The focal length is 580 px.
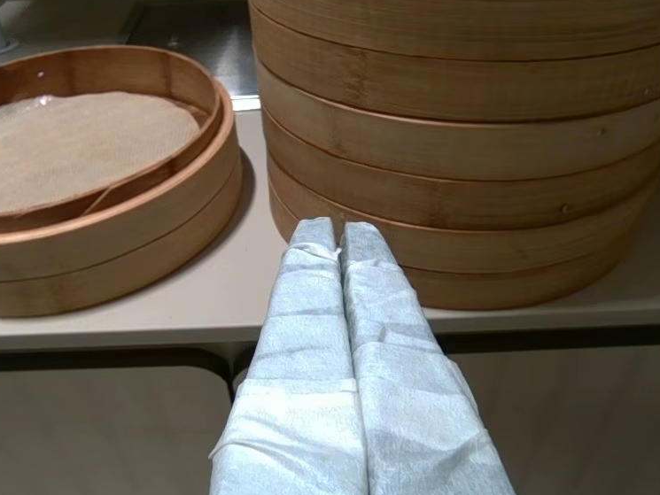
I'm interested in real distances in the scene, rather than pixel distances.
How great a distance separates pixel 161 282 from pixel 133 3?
1.991 feet

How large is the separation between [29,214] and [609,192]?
335 millimetres

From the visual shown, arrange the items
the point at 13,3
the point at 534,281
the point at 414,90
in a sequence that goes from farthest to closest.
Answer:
the point at 13,3 > the point at 534,281 > the point at 414,90

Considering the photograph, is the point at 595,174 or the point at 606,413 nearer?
the point at 595,174

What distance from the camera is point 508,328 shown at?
1.212 ft

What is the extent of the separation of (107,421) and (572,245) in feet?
1.112

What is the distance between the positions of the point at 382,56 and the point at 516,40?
0.060m

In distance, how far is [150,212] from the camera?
36.3cm

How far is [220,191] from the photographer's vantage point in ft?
1.353

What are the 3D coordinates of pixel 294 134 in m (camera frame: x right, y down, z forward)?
(-0.022, -0.068, 0.347)

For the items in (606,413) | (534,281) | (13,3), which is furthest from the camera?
(13,3)

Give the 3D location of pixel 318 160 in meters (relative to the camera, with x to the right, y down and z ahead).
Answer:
(-0.008, -0.051, 0.344)

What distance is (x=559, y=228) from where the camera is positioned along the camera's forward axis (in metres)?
0.332

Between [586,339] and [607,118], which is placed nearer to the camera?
[607,118]

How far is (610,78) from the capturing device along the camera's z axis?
279 mm

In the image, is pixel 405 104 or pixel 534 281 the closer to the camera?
pixel 405 104

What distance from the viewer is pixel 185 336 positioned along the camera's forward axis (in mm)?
368

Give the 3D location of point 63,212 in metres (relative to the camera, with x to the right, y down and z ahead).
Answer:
(-0.163, -0.022, 0.340)

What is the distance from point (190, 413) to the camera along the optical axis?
409mm

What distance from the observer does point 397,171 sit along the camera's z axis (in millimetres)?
318

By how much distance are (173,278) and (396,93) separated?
0.666ft

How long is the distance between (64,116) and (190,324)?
0.263 m

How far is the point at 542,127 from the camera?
288 millimetres
